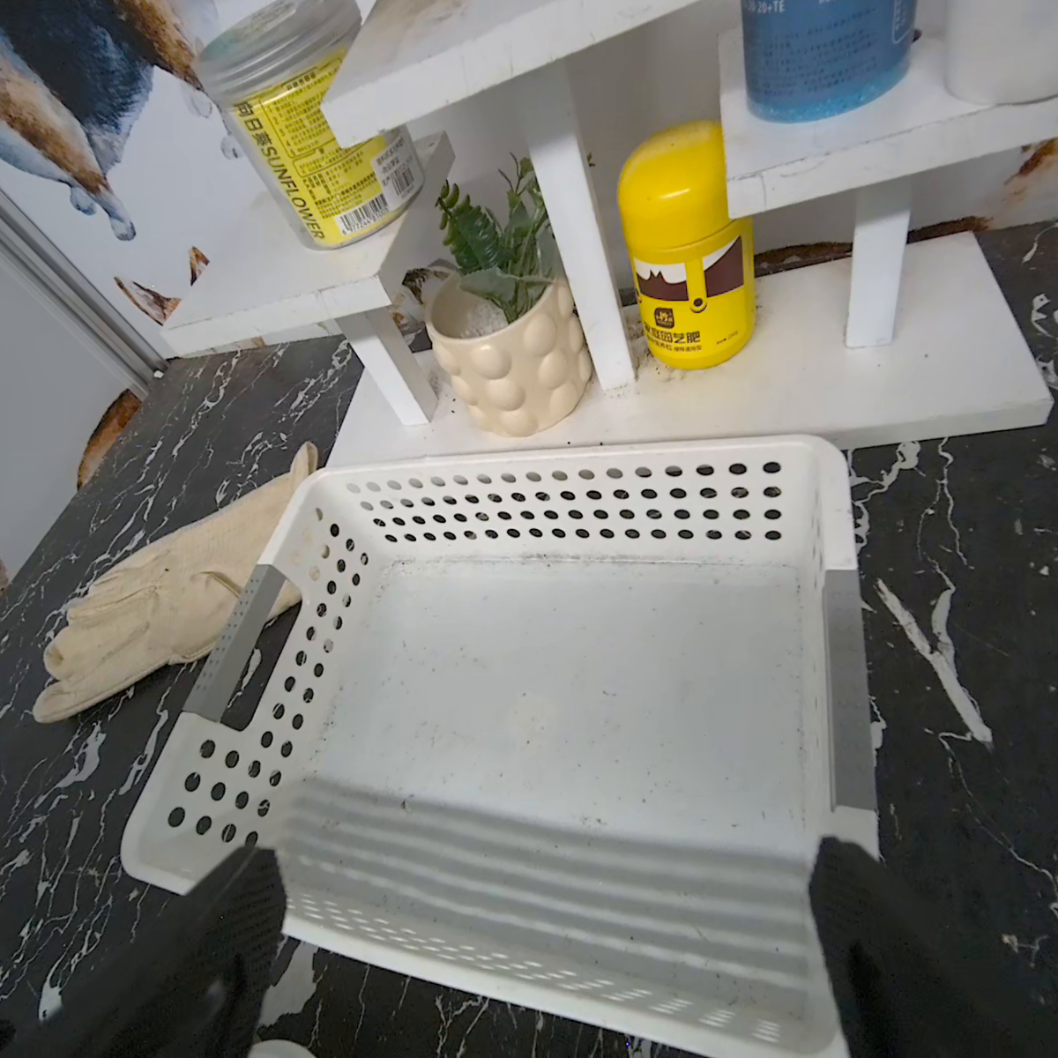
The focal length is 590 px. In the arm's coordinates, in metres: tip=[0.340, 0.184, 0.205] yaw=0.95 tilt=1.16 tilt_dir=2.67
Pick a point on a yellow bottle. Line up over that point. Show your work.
Yellow bottle: pixel (685, 249)
Spot straight below the gripper: (701, 978)
Offset right in the image ≈ 0.050 m, ignoring height (the point only appears left of the landing spot because of the viewpoint)
Offset up in the image ≈ 0.304 m
Image right, in the arm's axes = (cos(yaw), sin(yaw)) = (cos(0.95), sin(0.95)) = (0.582, 0.813)
Image up, in the arm's axes = (-sin(yaw), cos(yaw)) = (-0.813, 0.582)
Move = offset right × image right + offset up × image up = 0.050 × (0.582, 0.813) + 0.304 × (-0.813, 0.582) = (-0.218, 0.218) m
Target = tip + move = (0.340, 0.184) + (-0.218, 0.218) = (0.122, 0.402) m
Distance to move = √((-0.218)² + 0.218²) = 0.308 m
Lined up to begin with (within 0.02 m)? 0.308 ≥ 0.02, so no
